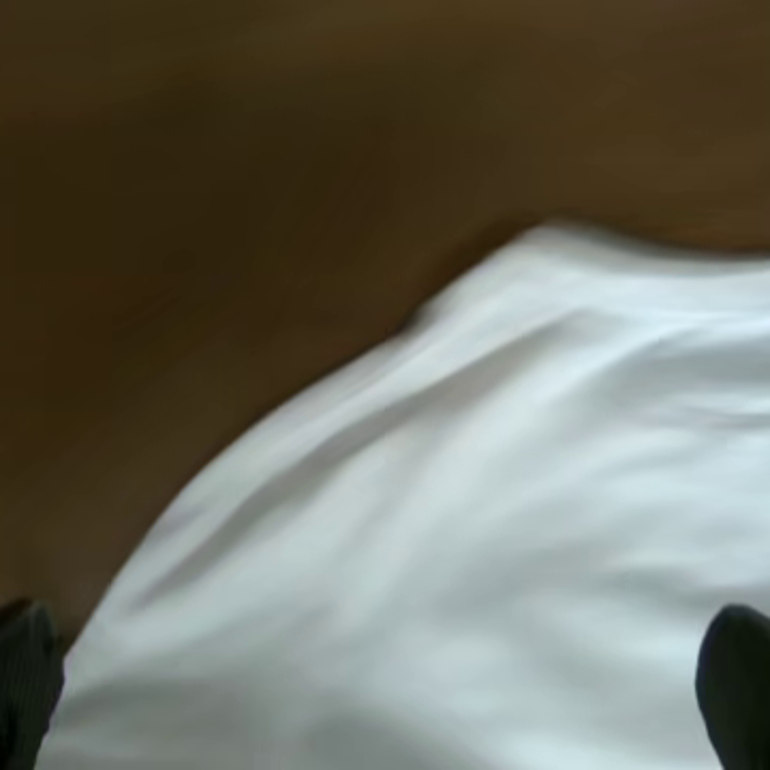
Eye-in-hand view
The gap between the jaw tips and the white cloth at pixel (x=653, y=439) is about 0.183 m.
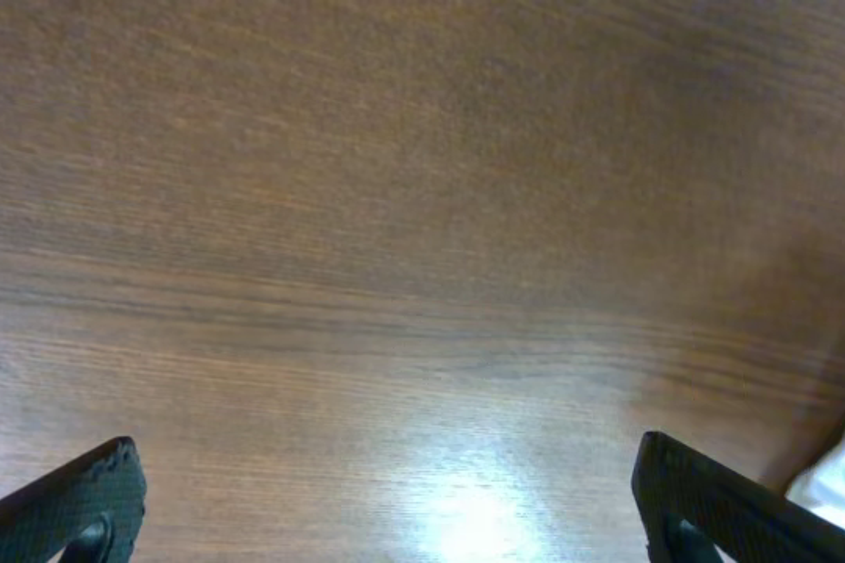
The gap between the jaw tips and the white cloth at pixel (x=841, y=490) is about 0.407 m.
